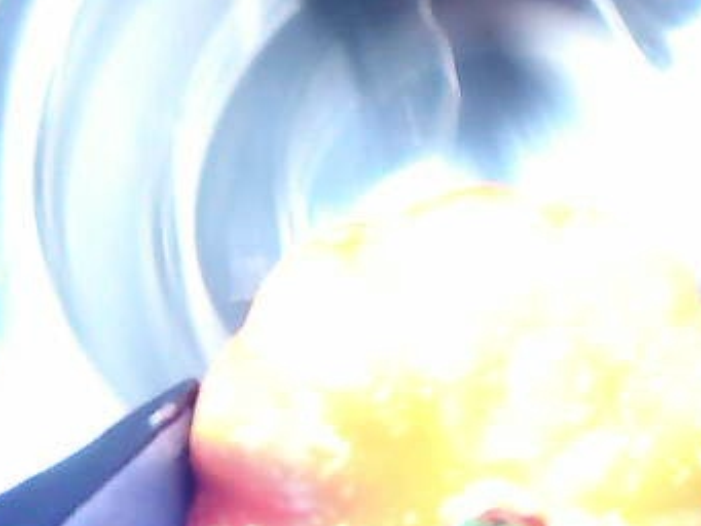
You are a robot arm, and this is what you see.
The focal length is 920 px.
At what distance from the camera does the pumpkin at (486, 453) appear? Maybe 10.9 centimeters.
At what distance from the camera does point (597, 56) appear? Maybe 26.9 centimeters.
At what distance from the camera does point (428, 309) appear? Maybe 11.2 centimeters.
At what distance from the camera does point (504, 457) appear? Maybe 10.9 centimeters.
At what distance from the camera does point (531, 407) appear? Maybe 10.8 centimeters.
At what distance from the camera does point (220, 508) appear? Maybe 11.8 centimeters.
